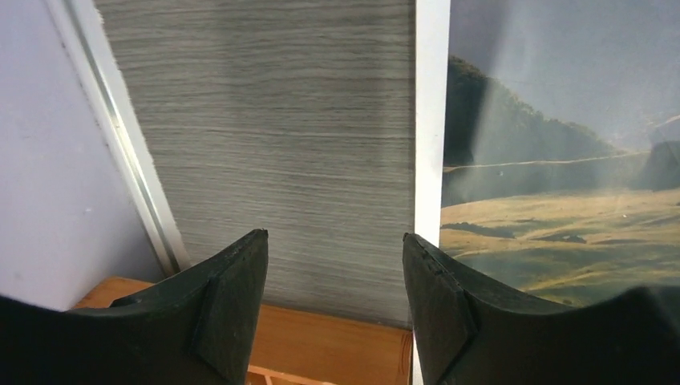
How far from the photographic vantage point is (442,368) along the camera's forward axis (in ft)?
0.30

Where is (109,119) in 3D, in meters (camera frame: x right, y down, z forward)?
(-0.167, -0.055, 0.248)

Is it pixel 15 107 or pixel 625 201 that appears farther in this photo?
pixel 15 107

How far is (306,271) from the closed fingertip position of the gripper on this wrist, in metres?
0.09

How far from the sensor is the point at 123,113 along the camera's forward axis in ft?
0.65

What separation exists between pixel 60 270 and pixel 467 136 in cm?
29.9

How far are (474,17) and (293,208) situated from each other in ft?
0.43

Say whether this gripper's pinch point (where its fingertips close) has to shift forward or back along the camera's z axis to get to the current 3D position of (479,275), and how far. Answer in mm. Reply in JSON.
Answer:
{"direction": "back", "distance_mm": 56}

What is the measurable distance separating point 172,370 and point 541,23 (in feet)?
0.52

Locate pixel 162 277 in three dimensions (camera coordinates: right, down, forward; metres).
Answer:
(-0.170, 0.080, 0.331)

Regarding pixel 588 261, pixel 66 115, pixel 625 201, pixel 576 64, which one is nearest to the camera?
pixel 576 64

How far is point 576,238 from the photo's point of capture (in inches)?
6.67

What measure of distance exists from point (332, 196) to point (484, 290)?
12.1 centimetres

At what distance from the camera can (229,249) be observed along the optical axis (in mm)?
118

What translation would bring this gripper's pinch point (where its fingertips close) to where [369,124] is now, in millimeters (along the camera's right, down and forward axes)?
(17, -51, 17)

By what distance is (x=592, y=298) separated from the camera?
0.607 ft

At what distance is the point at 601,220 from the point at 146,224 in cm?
30.2

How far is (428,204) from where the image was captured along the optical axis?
7.11 inches

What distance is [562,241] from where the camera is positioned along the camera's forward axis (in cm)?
17.2

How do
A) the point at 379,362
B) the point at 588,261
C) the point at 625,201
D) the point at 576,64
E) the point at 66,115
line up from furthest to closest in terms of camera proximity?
1. the point at 66,115
2. the point at 379,362
3. the point at 588,261
4. the point at 625,201
5. the point at 576,64

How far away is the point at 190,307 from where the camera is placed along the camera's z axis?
0.236 ft

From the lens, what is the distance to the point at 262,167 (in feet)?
0.64

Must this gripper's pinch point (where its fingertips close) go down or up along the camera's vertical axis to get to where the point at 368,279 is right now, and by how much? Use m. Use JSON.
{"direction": "down", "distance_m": 0.036}

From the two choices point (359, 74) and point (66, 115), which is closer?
point (359, 74)

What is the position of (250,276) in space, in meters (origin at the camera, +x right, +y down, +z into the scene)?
(-0.031, 0.028, 0.119)

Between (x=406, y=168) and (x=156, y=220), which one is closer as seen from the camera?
(x=406, y=168)

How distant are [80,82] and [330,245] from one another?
0.22 metres
